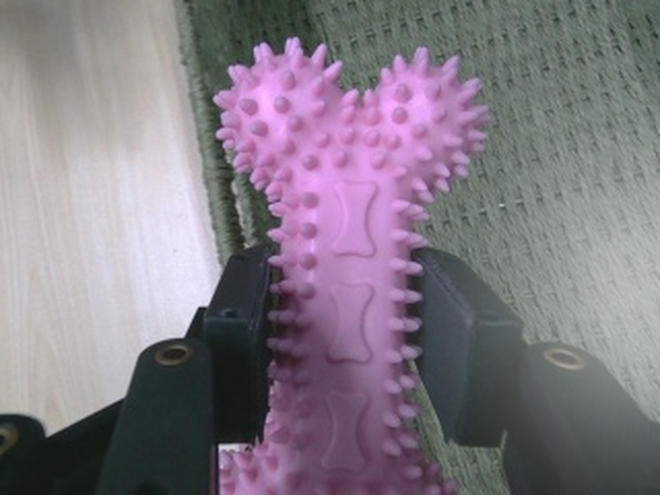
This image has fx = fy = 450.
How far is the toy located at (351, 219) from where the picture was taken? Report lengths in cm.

It's about 7.3 centimetres away.

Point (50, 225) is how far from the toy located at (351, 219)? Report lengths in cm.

It's about 29.2 centimetres.

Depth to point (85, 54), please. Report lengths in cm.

31.6 centimetres, roughly.

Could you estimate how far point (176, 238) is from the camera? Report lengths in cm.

About 27.9 centimetres.

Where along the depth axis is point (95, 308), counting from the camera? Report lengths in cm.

27.6 centimetres or so.

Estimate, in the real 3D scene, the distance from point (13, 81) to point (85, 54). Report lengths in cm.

Straight line: 6.1 centimetres.

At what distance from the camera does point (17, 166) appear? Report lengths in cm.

Looks like 30.4 centimetres.

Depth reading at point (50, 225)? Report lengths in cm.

Depth: 29.1 centimetres.

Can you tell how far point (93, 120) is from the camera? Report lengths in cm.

Close to 30.4 centimetres.

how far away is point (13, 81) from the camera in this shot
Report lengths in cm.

Roughly 31.9 centimetres.

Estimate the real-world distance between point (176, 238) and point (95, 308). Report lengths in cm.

That's roughly 6.9 centimetres.

